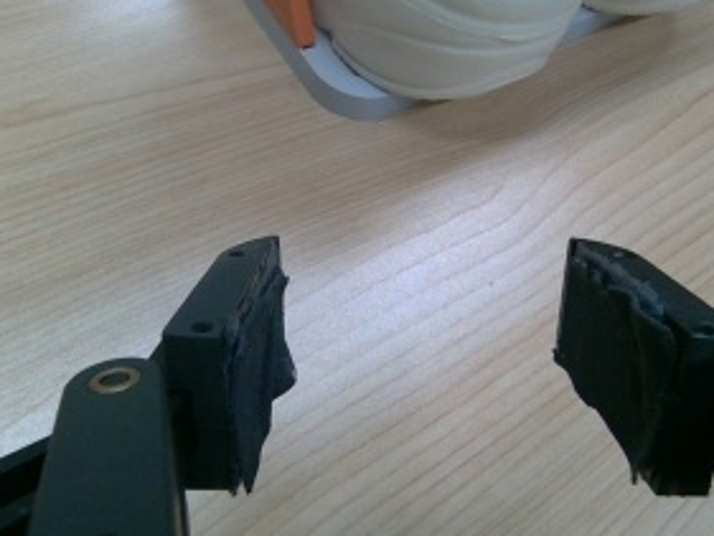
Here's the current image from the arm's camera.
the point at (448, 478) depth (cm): 16
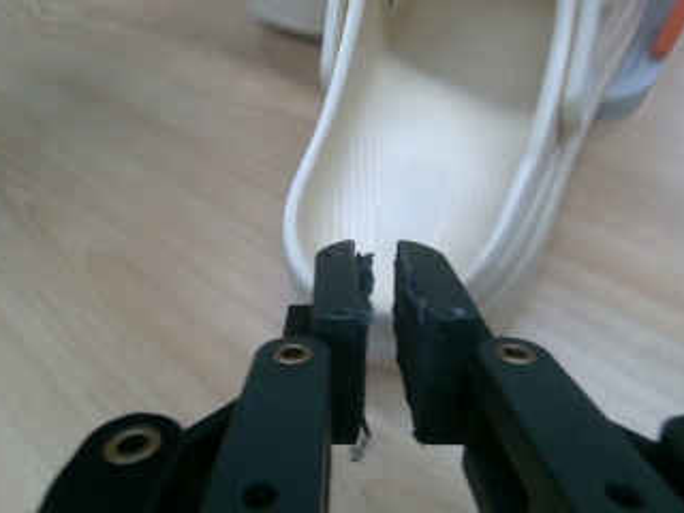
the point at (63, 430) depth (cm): 19
